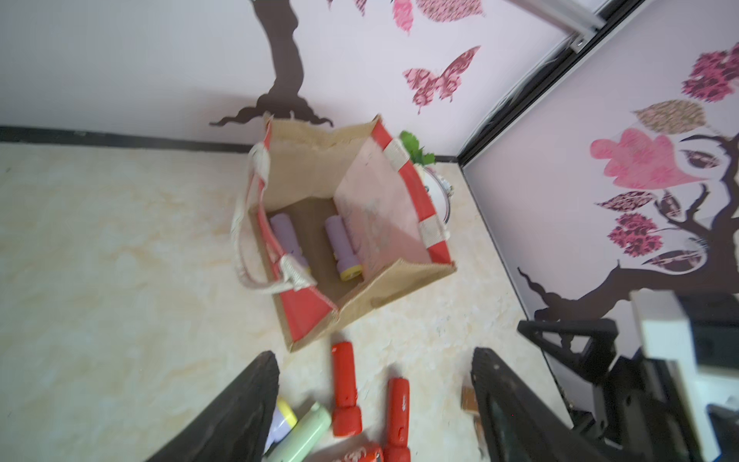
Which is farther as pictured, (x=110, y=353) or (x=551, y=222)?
(x=551, y=222)

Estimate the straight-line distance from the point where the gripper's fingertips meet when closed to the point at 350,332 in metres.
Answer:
0.411

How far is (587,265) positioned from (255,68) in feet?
2.786

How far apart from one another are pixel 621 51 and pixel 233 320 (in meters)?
0.950

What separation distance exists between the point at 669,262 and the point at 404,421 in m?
0.611

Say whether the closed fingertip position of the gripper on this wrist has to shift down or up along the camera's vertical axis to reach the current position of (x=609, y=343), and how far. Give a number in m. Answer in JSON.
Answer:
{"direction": "down", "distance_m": 0.055}

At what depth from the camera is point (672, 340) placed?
15.7cm

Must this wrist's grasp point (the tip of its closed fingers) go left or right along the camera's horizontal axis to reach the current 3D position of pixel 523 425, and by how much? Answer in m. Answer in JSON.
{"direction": "right", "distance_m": 0.037}

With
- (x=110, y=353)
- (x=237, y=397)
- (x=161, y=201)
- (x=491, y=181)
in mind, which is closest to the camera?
(x=237, y=397)

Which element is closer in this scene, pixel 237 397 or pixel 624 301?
pixel 237 397

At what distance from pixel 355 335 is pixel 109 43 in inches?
21.92

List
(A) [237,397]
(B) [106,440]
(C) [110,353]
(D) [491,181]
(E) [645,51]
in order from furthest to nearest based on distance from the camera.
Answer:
(D) [491,181]
(E) [645,51]
(C) [110,353]
(B) [106,440]
(A) [237,397]

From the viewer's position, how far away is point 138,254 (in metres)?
0.389

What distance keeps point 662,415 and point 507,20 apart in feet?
2.132

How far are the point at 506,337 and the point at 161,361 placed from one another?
692 mm

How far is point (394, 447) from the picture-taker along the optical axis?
40.0cm

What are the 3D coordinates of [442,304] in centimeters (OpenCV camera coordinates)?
(16.4, 17.8, 60.1)

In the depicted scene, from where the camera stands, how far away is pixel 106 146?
431 millimetres

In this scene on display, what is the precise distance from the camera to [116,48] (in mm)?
363

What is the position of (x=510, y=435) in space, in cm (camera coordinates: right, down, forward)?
(3.4, 4.9, 6.3)

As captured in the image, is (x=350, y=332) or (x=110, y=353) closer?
(x=110, y=353)

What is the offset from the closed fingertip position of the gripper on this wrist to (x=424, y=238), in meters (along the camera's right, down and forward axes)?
(0.077, -0.028, 0.285)

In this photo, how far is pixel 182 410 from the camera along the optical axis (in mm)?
342

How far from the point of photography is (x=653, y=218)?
21.48 inches

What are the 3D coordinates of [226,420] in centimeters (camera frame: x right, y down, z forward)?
(-3.5, 4.5, 6.2)

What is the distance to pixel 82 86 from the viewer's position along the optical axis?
387 millimetres

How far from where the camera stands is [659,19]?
1.740 ft
